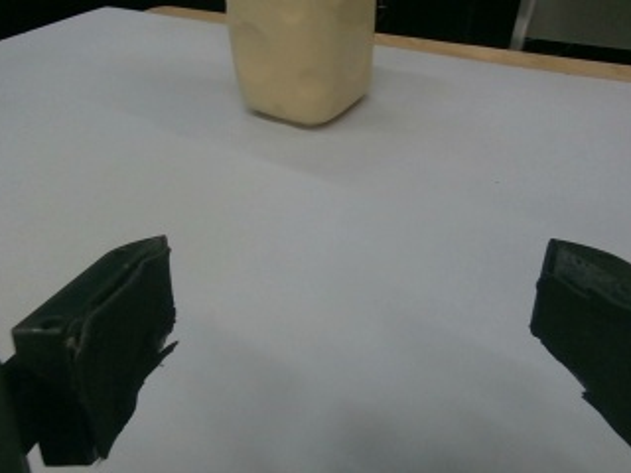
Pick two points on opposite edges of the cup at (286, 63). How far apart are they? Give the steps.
Actual span ~ 9.9 cm
Edge pixels: (233, 63), (371, 63)
Span in pixels = 371 - 233 = 138 px
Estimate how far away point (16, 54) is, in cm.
47.4
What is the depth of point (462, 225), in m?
0.22
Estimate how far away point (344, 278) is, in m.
0.20
